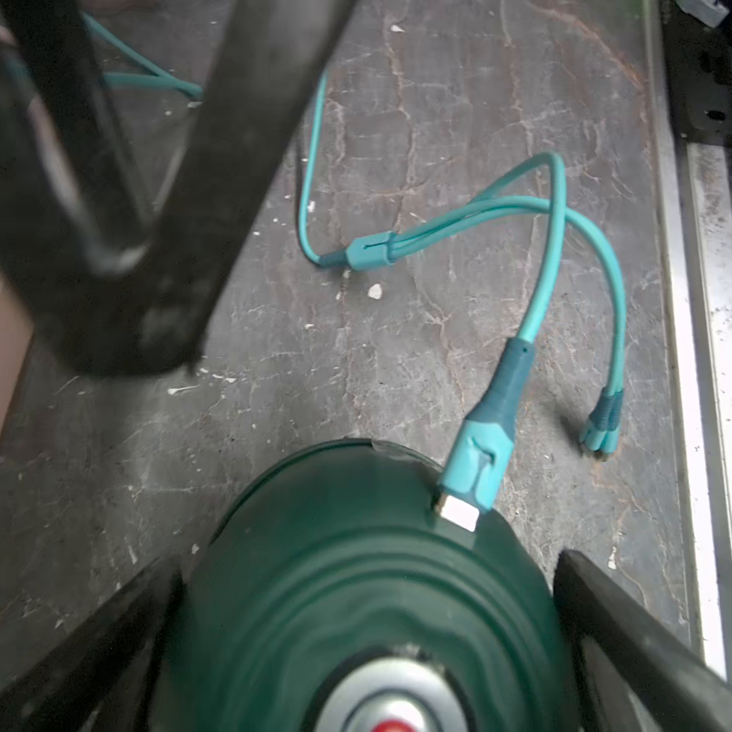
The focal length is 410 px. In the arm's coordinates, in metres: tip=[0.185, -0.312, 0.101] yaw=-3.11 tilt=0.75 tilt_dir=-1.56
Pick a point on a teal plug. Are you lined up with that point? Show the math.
Teal plug: pixel (483, 448)
Going straight down, the gripper lands at: (366, 581)
Error right in the picture ≈ 0.021 m
Error up in the picture ≈ 0.027 m
Picture right, in the arm's axes = (cos(yaw), sin(yaw)) = (cos(-3.11), sin(-3.11)) = (-1.000, -0.032)
Picture up, in the arm's axes = (-sin(yaw), cos(yaw)) = (0.032, -1.000)
Move = error right × picture right + error up × picture up = 0.021 × (-1.000, -0.032) + 0.027 × (0.032, -1.000) = (-0.020, -0.028) m
Target = tip + move = (0.185, -0.312) + (-0.020, -0.028) = (0.165, -0.340) m
Length of the move = √((-0.020)² + (-0.028)²) = 0.034 m
Lined up (within 0.02 m)? 0.034 ≥ 0.02, so no
